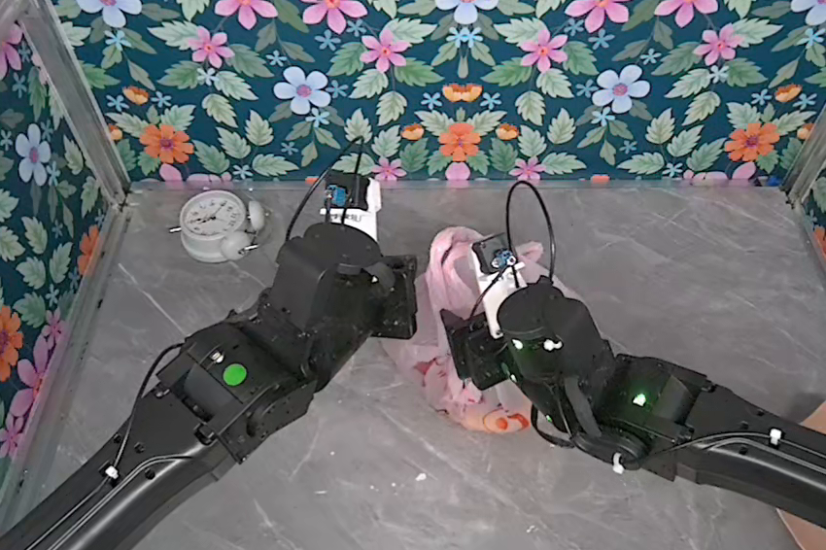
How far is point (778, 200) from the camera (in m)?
1.228
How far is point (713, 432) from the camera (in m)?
0.506
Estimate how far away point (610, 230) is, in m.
1.175
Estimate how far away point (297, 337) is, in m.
0.495
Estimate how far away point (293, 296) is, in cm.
49.0
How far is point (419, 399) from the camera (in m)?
0.969
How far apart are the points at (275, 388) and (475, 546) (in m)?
0.493
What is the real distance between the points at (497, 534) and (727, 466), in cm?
43.0
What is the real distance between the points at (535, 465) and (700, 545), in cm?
21.2
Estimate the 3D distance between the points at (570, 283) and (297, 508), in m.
0.519
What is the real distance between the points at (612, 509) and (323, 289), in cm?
57.9
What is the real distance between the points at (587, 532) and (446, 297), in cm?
37.1
